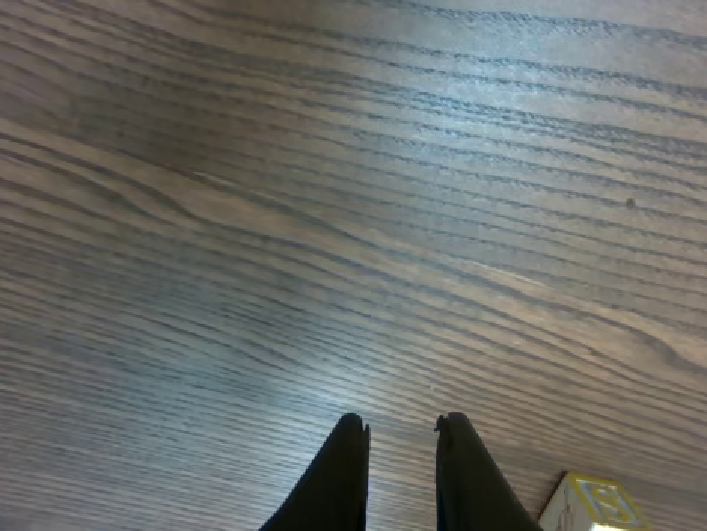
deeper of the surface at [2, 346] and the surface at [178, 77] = The surface at [2, 346].
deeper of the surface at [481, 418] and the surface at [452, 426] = The surface at [481, 418].
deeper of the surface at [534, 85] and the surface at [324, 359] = The surface at [324, 359].
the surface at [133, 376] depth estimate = 7.5 in.
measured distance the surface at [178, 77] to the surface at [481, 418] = 6.7 in.
